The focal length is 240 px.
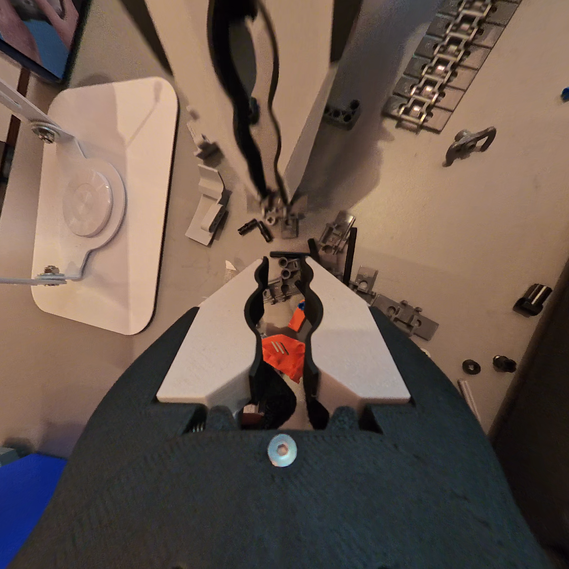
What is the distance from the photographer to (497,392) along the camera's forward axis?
0.443 ft

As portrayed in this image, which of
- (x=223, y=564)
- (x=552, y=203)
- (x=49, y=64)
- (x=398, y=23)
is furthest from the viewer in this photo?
(x=49, y=64)

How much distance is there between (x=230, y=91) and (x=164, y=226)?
0.142m

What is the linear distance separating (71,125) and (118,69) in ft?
0.237

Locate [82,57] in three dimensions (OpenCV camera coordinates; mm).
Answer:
(-202, -227, 239)

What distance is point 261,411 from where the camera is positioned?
78 mm

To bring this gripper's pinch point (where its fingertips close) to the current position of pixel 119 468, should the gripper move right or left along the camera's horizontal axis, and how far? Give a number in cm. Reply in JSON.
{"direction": "left", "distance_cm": 3.5}

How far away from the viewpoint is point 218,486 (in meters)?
0.044

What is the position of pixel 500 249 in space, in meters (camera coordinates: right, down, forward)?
(0.122, -0.020, 0.135)

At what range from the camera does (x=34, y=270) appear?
0.840 ft

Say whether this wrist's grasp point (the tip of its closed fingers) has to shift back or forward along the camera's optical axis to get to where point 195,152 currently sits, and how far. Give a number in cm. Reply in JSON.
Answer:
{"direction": "forward", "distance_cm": 3.0}

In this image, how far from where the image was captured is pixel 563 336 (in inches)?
4.53

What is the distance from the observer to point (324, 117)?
162 mm

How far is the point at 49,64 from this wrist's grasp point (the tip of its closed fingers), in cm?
30.9

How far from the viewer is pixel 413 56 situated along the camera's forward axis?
5.80 inches

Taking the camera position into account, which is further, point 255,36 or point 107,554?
point 255,36

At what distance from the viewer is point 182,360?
2.87 inches

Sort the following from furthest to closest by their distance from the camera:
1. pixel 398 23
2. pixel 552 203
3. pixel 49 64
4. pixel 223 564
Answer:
pixel 49 64 → pixel 398 23 → pixel 552 203 → pixel 223 564

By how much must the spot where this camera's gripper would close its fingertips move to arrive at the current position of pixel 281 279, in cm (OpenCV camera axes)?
(-0.2, 1.2, 1.8)

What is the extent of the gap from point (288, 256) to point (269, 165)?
0.068m

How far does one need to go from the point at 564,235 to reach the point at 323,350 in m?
0.152

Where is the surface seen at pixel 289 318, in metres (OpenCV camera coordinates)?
(0.004, 0.024, 0.173)

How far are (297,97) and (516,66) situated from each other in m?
0.140

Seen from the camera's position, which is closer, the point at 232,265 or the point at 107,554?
the point at 107,554

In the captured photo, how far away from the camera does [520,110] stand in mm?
132

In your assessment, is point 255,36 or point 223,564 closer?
point 223,564

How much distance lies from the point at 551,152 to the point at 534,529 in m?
0.189
